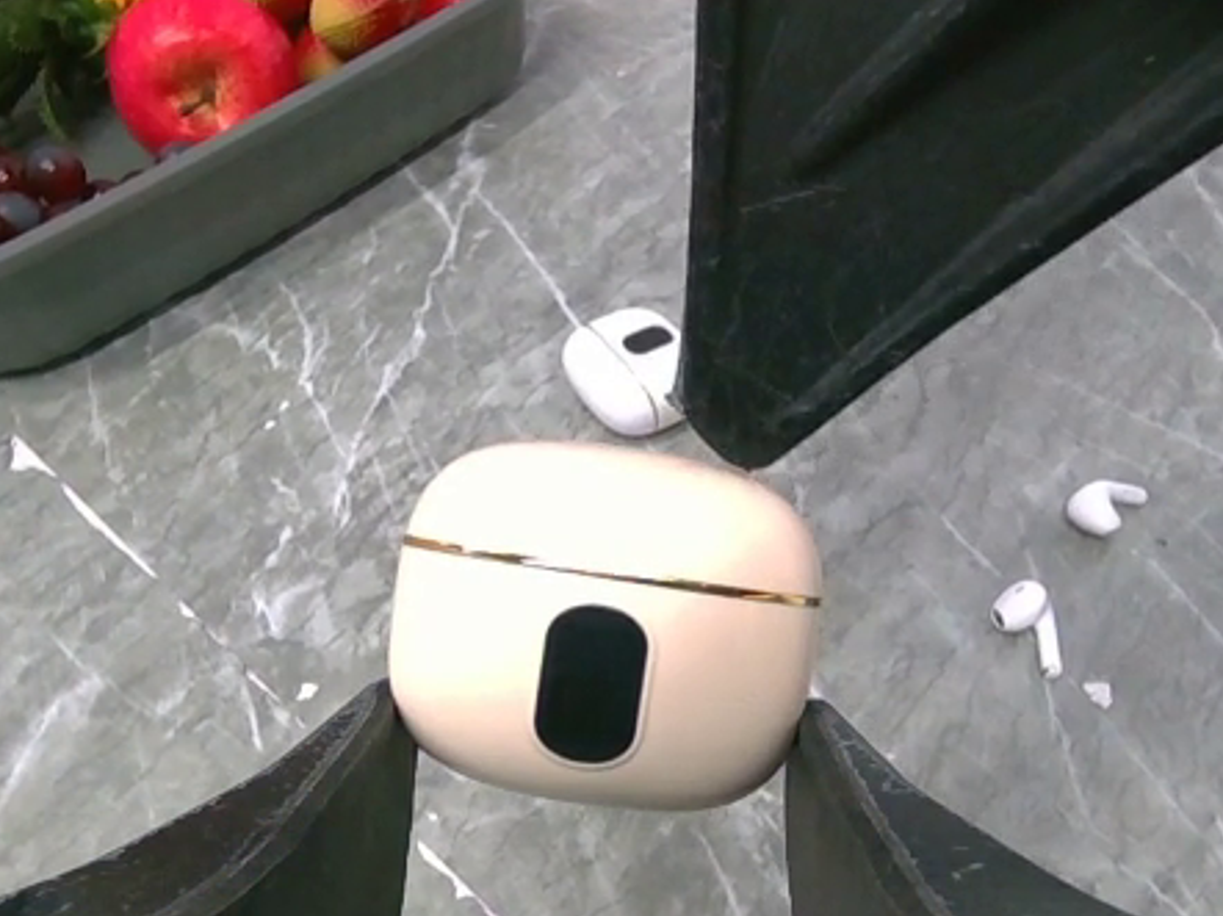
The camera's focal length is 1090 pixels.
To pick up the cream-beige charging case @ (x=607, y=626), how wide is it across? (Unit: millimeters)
51 mm.
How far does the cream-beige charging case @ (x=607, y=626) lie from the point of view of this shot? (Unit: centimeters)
12.6 cm.
